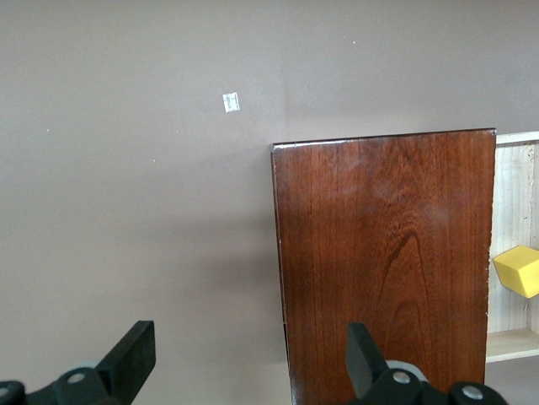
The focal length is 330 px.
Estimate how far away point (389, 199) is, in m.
0.376
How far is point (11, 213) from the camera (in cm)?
56.3
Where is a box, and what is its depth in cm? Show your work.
Location: (383, 252)
Endpoints: (279, 275), (489, 261)
Apparent size = √((489 − 279)² + (275 − 261)²) = 210 px
Real size ≈ 25.7 cm
Distance = focal length × real size / apparent size = 330 × 25.7 / 210 = 40.4 cm
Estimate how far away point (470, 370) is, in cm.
42.2
